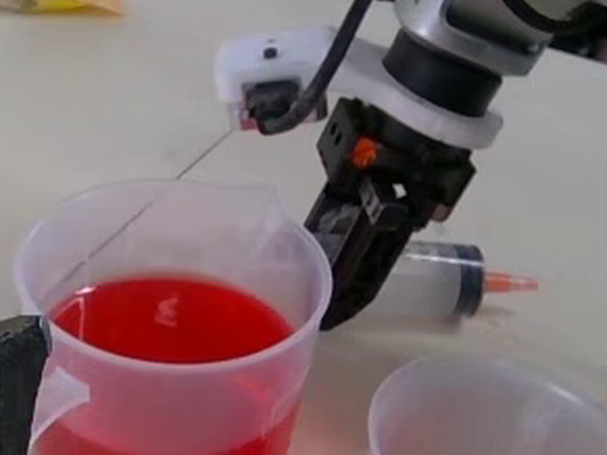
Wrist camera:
the spot at pixel (374, 270) distance from lens (millimeters) = 347
direct distance the spot at pixel (426, 301)–the spot at pixel (38, 322) (millimeters) = 298
3D dist the spot at pixel (578, 24) to the spot at pixel (374, 270) (millimeters) = 122
the spot at pixel (466, 40) depth (millimeters) = 306
the spot at pixel (426, 301) depth (from camera) (millimeters) = 381
dist the spot at pixel (466, 40) to the spot at pixel (449, 78) (millimeters) = 15
